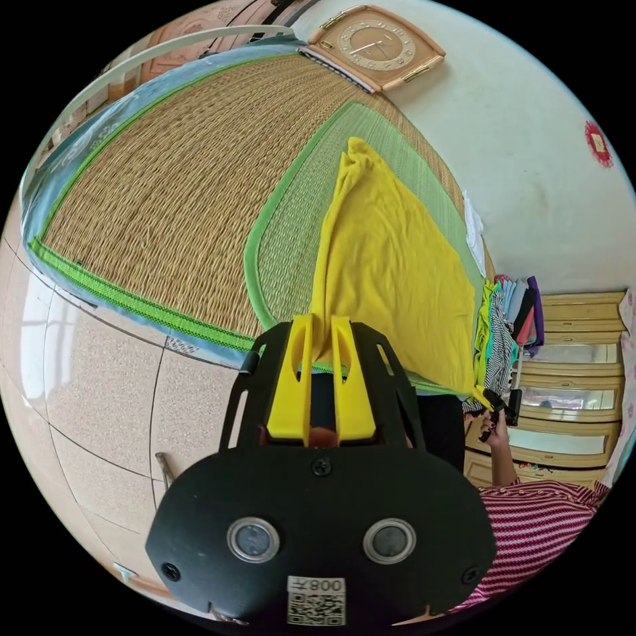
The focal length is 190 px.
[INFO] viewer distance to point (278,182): 0.254 m.
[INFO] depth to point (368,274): 0.330 m.
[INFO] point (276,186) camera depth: 0.251 m.
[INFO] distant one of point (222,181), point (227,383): Point (227,383).
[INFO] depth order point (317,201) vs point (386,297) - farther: Point (386,297).
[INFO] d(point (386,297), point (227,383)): 0.825 m.
